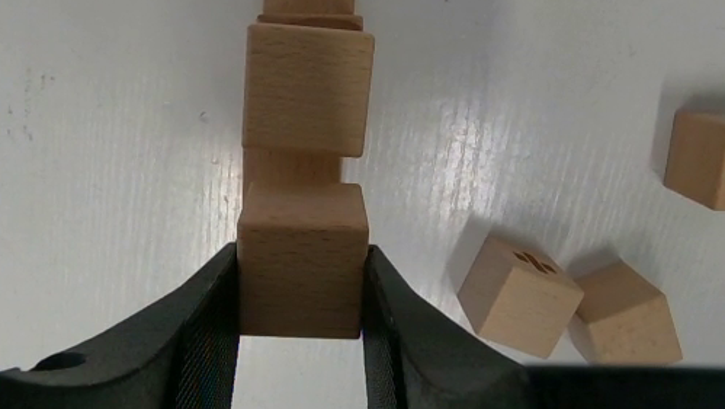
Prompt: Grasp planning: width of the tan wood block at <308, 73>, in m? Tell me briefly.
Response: Width-wise, the tan wood block at <308, 73> comes in at 0.029 meters.

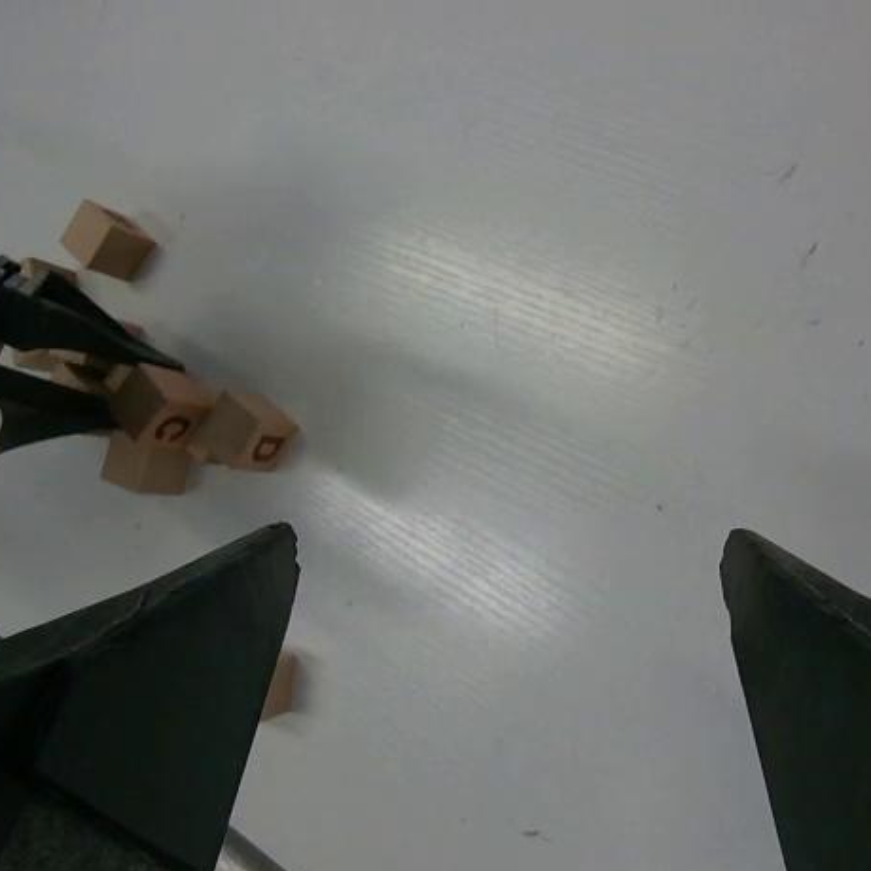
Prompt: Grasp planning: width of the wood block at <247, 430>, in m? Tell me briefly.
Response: Width-wise, the wood block at <247, 430> comes in at 0.040 meters.

